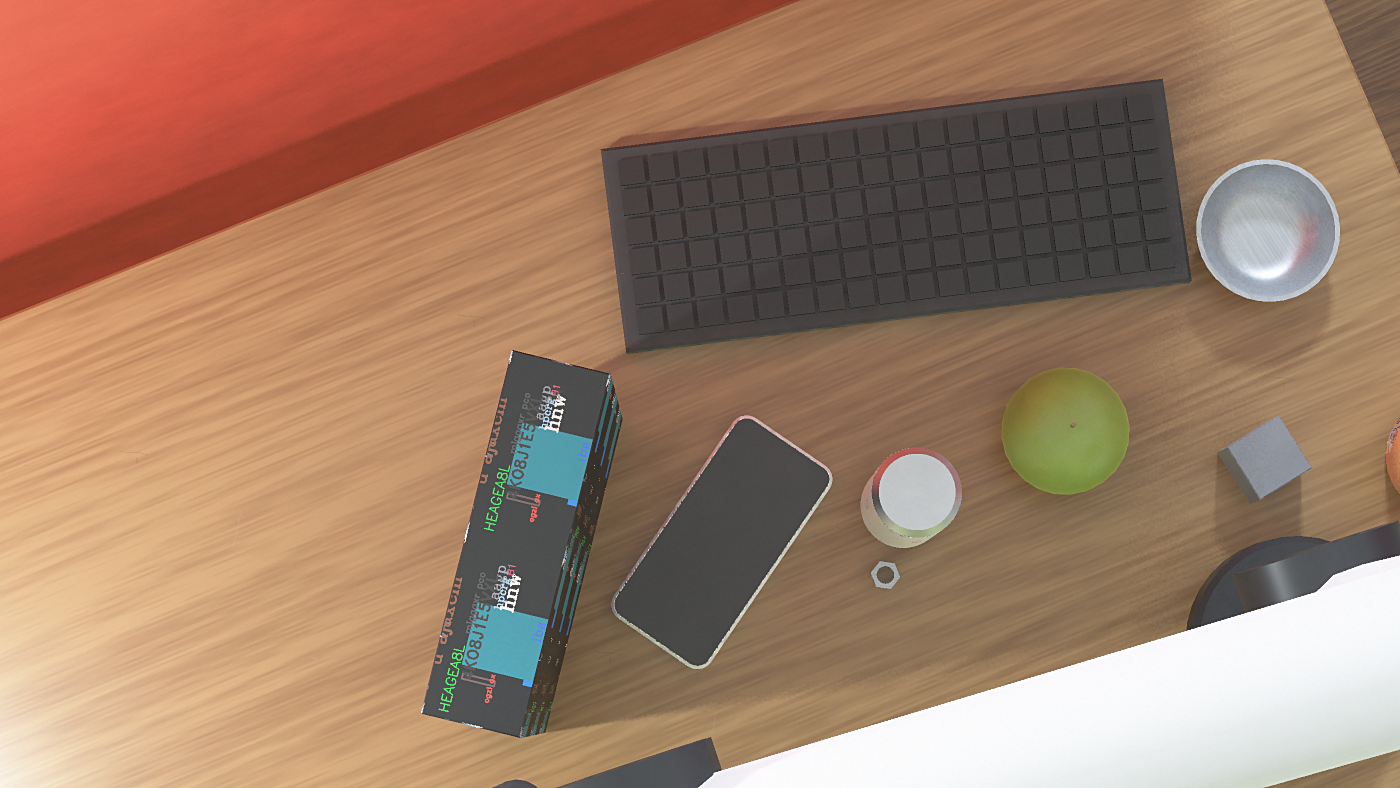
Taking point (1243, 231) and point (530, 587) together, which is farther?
point (1243, 231)

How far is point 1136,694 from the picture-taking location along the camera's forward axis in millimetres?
1417

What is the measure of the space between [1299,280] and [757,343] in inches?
13.45

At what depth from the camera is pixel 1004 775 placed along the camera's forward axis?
1.433 m

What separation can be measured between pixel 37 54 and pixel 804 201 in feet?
1.690

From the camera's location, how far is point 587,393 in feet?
5.618

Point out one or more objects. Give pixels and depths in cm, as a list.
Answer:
- phone [721, 542]: 197.4 cm
- can [911, 497]: 185.1 cm

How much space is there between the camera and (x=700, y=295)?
1981mm

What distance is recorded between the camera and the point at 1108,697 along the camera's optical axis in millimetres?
1423

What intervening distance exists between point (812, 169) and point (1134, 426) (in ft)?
0.850

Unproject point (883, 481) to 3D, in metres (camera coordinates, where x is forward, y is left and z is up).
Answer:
(1.852, -0.107, -0.051)

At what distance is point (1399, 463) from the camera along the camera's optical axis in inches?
76.66

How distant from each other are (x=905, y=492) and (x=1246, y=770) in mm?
474

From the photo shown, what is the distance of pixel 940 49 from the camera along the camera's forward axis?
2.013 meters

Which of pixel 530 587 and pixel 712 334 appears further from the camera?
pixel 712 334

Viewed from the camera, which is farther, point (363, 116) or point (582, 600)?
point (363, 116)

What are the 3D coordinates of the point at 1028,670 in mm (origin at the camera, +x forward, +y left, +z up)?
(1975, -205, -173)

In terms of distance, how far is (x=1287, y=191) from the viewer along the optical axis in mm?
1993
